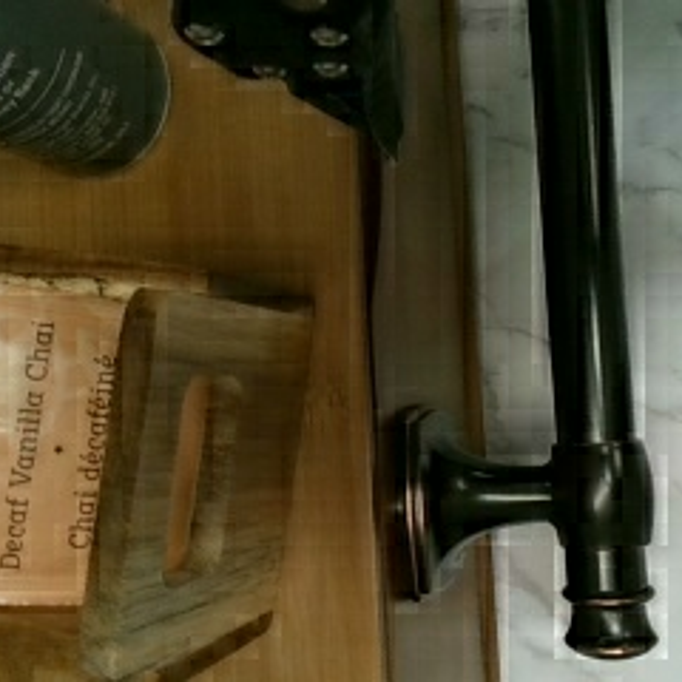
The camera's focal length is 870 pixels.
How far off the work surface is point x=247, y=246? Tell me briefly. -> It's 0.0 cm up.
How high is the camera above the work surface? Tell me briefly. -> It's 19.3 cm up.
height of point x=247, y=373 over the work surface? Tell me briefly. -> It's 3.0 cm up.
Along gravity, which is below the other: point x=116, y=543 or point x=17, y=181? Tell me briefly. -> Point x=17, y=181 is lower.
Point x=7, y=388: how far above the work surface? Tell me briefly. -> It's 4.6 cm up.
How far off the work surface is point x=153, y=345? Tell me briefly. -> It's 6.3 cm up.
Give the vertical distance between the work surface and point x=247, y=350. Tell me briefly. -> It's 3.1 cm up.
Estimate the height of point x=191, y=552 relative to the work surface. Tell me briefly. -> It's 3.6 cm up.
